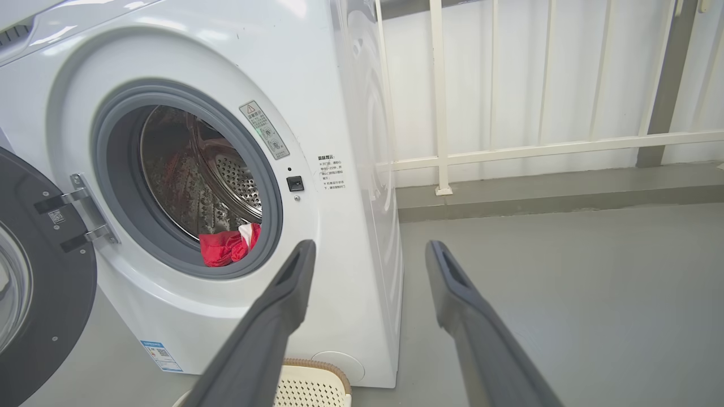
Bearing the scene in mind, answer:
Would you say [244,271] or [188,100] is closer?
[188,100]

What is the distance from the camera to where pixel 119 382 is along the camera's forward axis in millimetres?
660

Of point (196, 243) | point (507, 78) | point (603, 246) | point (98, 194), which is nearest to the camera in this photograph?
point (98, 194)

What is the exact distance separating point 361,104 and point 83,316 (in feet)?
1.906

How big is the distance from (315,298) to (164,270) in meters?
0.301

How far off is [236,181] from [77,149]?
340mm

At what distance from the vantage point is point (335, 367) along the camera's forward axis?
0.460 meters

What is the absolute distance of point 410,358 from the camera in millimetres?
598

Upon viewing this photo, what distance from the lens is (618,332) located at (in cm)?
56.7

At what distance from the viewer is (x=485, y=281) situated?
0.781 meters

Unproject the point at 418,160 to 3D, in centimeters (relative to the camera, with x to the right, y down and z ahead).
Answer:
(22.5, -17.0, 108.3)

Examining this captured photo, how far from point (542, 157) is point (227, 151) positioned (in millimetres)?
1163

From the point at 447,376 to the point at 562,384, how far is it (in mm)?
206

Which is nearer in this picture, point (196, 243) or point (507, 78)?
point (196, 243)

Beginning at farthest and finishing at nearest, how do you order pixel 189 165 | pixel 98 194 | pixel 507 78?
pixel 507 78, pixel 189 165, pixel 98 194

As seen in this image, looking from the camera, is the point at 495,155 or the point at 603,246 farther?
the point at 495,155

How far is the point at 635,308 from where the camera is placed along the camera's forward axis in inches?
24.04

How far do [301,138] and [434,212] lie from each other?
856mm

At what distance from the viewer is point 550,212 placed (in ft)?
3.475

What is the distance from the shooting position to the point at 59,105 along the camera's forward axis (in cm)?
38.1

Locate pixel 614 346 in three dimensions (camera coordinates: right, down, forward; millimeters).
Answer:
(519, 292, 542)

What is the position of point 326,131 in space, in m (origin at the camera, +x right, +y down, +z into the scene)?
(-0.042, -0.086, 0.329)

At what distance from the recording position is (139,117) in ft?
1.364
